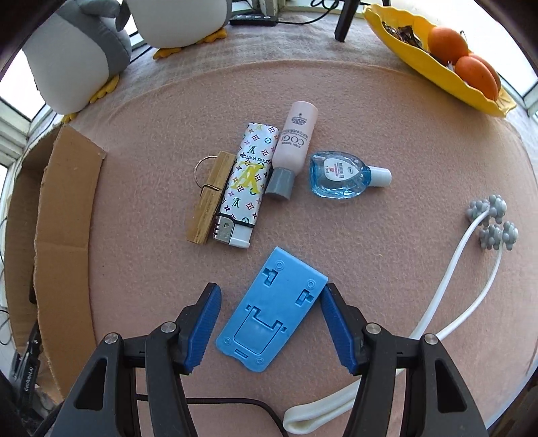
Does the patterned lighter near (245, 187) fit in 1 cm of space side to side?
no
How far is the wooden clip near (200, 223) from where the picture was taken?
11.9 cm
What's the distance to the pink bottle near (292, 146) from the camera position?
11.7 cm
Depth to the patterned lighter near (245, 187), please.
12.1 cm
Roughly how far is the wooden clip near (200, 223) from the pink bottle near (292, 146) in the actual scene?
7.2 cm
